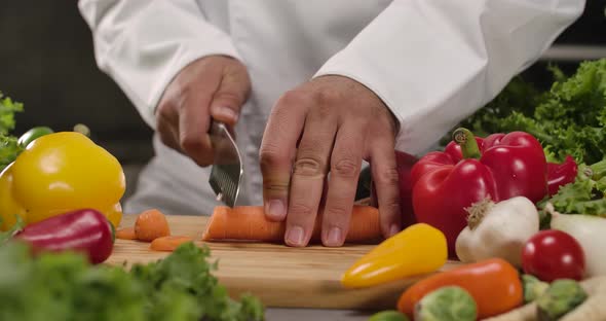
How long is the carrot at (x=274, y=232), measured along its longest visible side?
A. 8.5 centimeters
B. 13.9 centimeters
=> B.
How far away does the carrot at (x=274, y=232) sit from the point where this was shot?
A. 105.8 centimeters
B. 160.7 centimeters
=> A.
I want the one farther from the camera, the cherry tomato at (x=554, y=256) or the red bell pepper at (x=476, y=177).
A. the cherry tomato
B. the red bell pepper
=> B.
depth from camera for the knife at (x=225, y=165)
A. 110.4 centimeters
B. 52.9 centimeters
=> A.
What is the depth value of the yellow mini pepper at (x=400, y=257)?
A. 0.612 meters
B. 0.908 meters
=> B.
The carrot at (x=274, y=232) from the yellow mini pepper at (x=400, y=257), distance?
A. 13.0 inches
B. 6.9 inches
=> B.
